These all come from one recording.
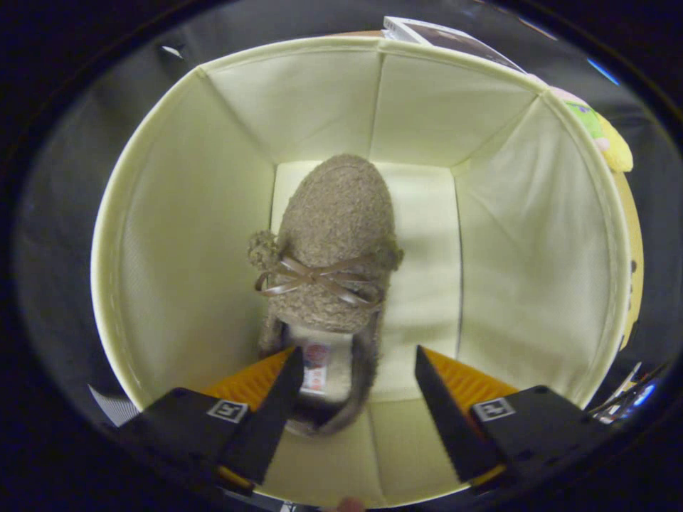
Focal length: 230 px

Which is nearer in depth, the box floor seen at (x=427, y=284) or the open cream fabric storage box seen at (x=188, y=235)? the open cream fabric storage box
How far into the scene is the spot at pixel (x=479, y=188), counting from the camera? ~161 mm
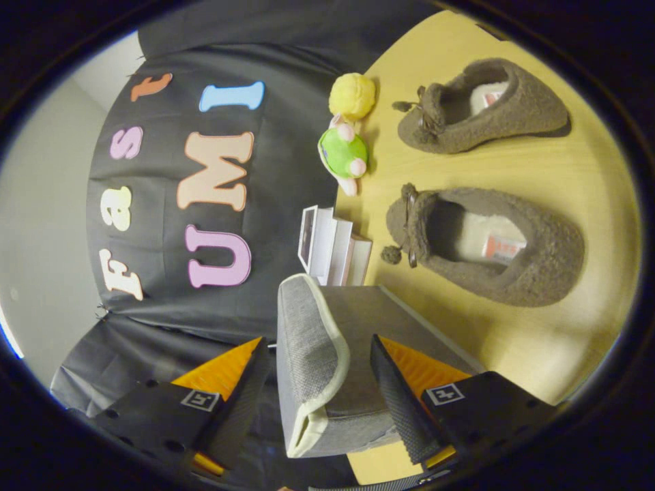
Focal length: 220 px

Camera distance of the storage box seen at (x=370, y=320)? ~245 mm
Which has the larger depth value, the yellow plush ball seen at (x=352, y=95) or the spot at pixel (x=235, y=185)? the spot at pixel (x=235, y=185)
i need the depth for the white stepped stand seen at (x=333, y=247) ~450 mm
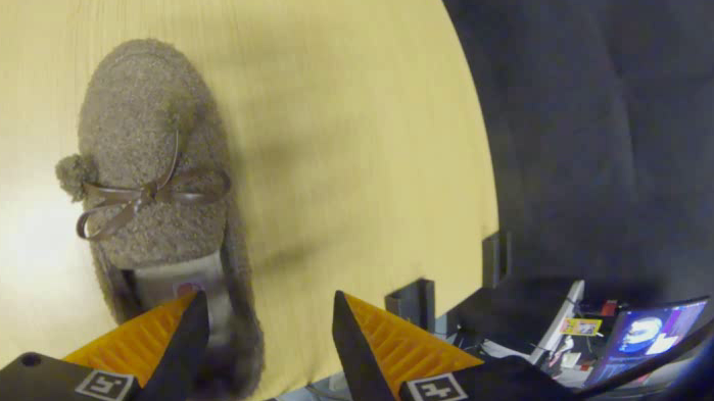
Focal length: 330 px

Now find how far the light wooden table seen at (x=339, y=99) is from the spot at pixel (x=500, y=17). ~731 mm
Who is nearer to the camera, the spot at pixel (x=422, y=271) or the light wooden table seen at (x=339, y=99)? the light wooden table seen at (x=339, y=99)
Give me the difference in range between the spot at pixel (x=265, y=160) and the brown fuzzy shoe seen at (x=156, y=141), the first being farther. ~106 mm
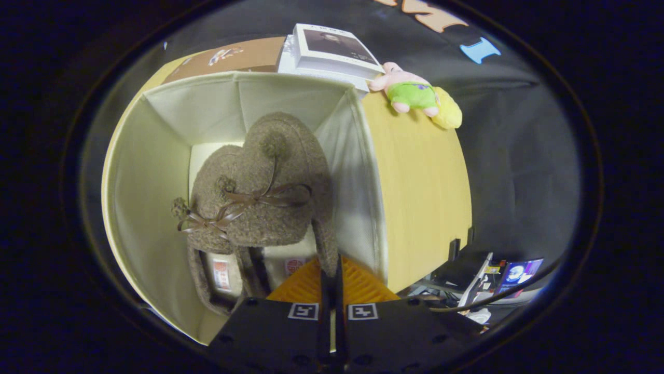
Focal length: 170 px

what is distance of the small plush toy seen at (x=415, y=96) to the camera ~314 mm
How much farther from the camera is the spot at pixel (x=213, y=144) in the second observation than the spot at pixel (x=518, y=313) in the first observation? 652 mm
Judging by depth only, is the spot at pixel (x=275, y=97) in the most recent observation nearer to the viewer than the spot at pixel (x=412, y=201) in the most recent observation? yes
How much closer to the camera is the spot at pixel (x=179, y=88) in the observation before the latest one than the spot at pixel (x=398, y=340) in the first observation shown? 59 mm
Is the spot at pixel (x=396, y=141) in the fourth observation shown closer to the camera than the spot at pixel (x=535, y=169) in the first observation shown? no
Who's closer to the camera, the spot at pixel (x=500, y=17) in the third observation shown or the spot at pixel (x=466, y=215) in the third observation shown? the spot at pixel (x=466, y=215) in the third observation shown
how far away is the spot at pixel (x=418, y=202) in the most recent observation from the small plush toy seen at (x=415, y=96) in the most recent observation ~300 mm
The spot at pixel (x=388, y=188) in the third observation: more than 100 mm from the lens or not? yes
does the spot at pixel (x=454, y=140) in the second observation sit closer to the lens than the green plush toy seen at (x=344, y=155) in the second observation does yes
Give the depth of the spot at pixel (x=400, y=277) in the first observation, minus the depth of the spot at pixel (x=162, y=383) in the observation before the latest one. 133 mm
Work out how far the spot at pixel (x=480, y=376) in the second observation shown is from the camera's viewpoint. ~63 mm
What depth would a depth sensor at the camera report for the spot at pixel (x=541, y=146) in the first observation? ~84 mm
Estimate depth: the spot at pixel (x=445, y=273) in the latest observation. ~1200 mm
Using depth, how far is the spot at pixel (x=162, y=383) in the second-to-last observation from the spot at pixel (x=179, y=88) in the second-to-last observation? ~147 mm
